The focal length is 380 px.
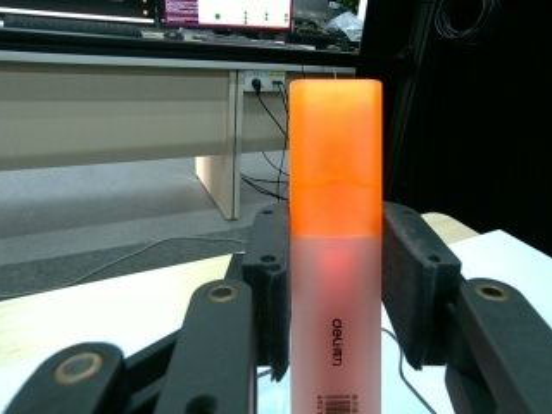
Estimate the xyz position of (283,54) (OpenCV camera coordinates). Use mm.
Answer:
(24, -432, 1057)

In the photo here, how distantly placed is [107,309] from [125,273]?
1.180 m

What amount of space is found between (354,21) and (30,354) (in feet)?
6.977

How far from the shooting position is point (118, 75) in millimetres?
1351

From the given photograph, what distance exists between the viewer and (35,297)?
1.141ft

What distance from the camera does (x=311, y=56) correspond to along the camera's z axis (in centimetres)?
109.1

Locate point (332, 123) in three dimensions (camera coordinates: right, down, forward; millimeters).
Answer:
(13, -19, 82)

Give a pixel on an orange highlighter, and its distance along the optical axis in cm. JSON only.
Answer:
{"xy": [335, 259], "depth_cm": 8.3}

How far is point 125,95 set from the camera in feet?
4.569

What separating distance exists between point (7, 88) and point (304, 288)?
1.515 metres

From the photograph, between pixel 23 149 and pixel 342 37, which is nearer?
pixel 23 149

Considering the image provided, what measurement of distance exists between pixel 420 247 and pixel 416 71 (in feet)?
4.121

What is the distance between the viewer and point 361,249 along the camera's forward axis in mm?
83

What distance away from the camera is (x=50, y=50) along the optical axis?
0.821 metres

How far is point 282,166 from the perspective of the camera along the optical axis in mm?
2216

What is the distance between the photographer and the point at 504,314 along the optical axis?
0.192 ft

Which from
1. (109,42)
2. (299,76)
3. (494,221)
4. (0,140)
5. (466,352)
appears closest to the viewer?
(466,352)

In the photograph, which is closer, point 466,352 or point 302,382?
point 466,352
